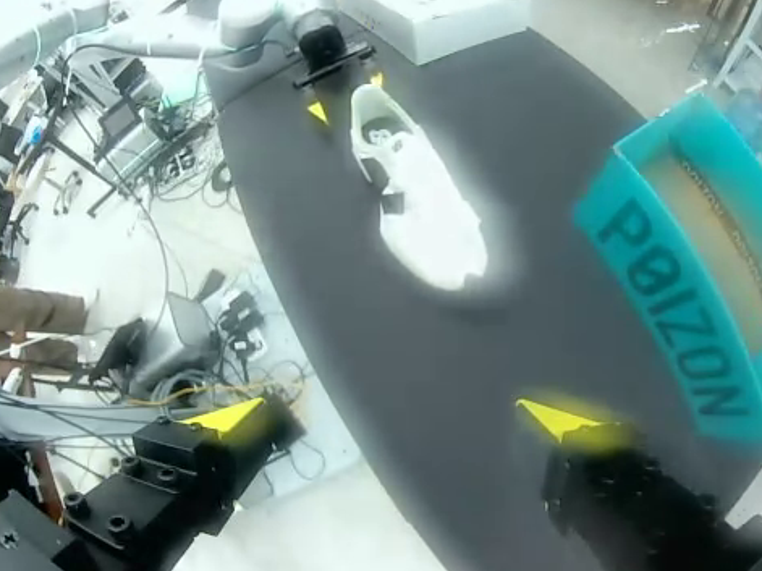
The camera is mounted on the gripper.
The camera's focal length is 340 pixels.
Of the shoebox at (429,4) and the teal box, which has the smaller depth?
The teal box.
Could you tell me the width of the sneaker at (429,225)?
8.9 centimeters.
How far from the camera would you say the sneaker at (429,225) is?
37.5 centimeters.
